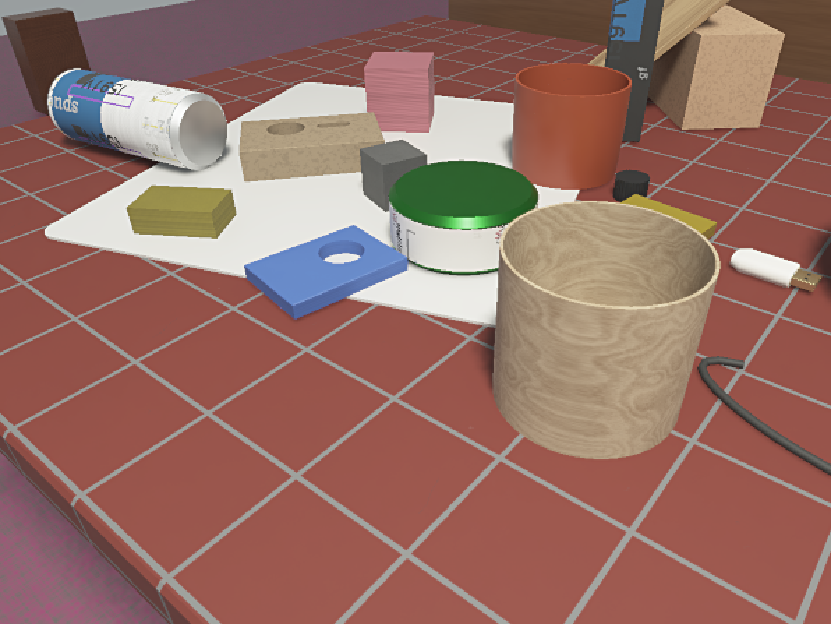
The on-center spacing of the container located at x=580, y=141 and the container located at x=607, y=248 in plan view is 10 inches.
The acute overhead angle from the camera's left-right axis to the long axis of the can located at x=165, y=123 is 30 degrees.
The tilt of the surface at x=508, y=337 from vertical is 0 degrees.
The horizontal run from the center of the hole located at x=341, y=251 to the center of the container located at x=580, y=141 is 8 inches.
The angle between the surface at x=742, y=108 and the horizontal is 90 degrees.
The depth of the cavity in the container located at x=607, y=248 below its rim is 3 inches.
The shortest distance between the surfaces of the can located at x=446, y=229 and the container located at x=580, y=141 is 2 inches.
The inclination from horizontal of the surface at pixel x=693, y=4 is 41 degrees.
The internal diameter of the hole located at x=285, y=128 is 1 inch.
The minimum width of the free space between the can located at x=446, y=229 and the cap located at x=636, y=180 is 3 inches.
